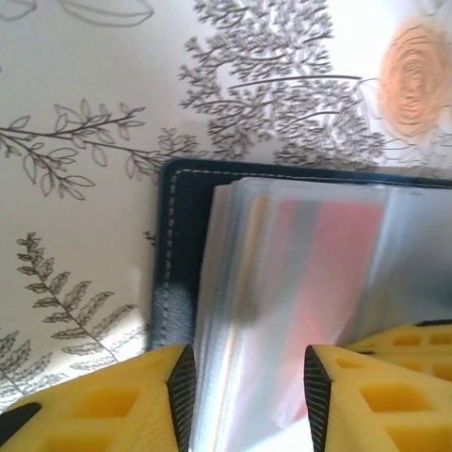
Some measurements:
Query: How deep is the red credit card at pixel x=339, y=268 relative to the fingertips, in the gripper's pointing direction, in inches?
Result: 1.5in forward.
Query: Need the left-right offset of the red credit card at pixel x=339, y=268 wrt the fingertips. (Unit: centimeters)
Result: I'd say 3.1cm right.
